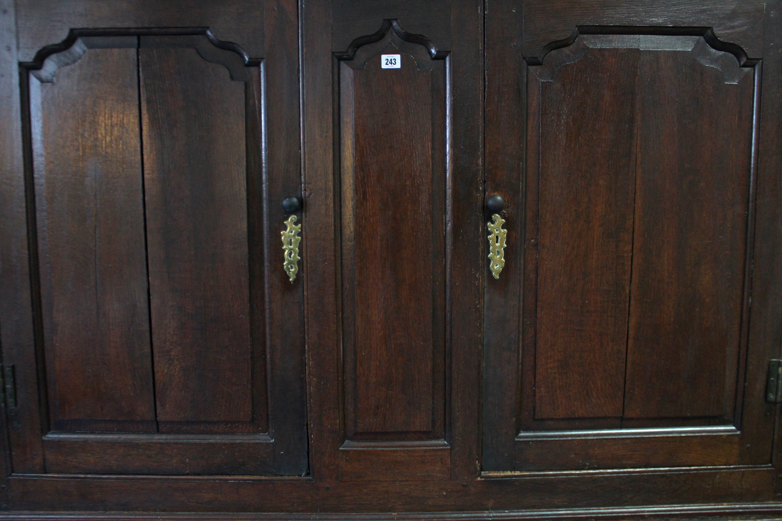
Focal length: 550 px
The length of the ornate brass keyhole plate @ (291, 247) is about 10.0 centimeters.
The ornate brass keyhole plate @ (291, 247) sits 81.6 centimeters from the camera.
